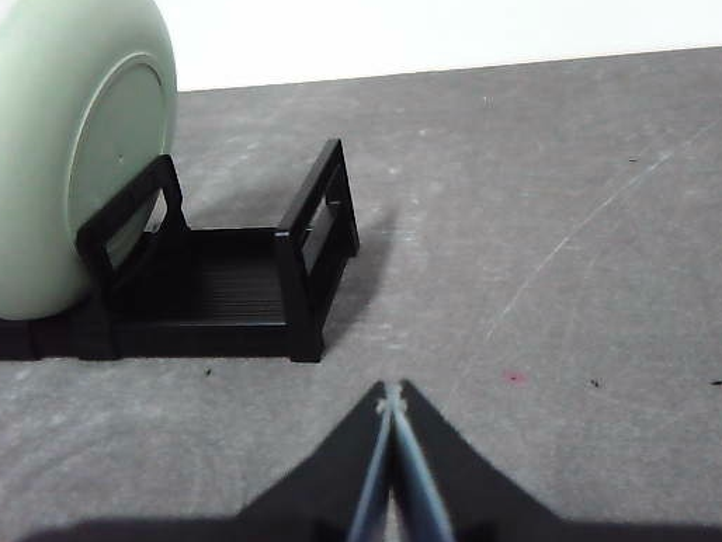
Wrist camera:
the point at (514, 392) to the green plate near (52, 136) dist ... 0.24 metres.
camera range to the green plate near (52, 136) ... 0.29 metres.
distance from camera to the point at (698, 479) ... 0.24 metres.
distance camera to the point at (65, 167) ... 0.30 metres.
